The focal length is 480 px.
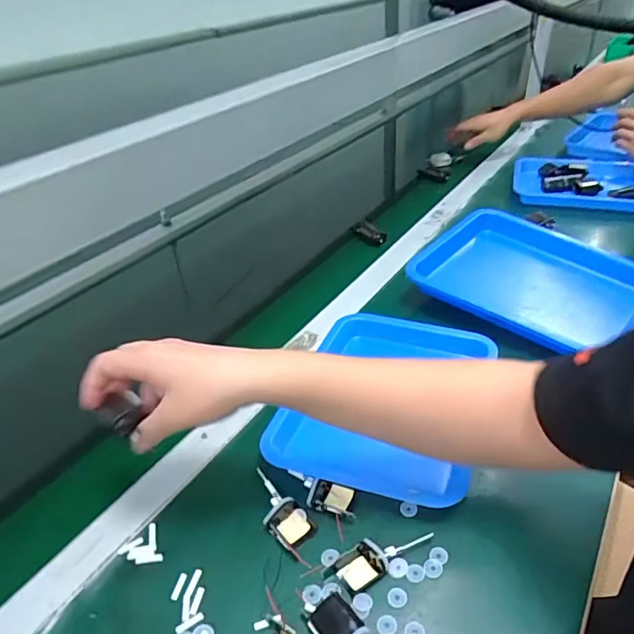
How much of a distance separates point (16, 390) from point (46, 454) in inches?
6.63

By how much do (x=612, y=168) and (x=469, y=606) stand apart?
1.071 m

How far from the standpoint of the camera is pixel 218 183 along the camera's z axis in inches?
47.89

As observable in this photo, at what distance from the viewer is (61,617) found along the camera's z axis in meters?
0.400

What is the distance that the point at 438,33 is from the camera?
2.918ft

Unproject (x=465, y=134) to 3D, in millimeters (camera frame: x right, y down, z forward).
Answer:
(365, -424, 1217)

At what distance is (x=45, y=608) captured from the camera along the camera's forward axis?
41.5 cm

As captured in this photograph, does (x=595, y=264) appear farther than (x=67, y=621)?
Yes

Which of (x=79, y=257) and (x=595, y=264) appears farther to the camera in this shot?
(x=79, y=257)

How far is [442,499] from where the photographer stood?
1.420 ft

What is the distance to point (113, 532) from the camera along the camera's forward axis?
0.467 meters

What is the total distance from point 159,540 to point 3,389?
681 millimetres

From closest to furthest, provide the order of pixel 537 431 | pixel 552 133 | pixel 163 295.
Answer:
pixel 537 431, pixel 163 295, pixel 552 133

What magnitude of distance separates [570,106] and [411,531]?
1076mm

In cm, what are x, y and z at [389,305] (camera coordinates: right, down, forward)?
(11.7, -1.3, 76.3)

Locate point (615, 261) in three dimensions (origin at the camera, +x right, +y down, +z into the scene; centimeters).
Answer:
(47.3, -8.5, 74.0)

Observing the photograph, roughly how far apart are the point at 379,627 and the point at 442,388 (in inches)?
8.23

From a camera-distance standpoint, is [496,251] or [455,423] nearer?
[455,423]

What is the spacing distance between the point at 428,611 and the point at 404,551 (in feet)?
0.183

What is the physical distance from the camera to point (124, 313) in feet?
3.481

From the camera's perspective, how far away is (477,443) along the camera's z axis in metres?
0.393

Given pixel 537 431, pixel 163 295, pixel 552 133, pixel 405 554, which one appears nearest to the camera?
pixel 537 431

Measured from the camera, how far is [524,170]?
1.135m
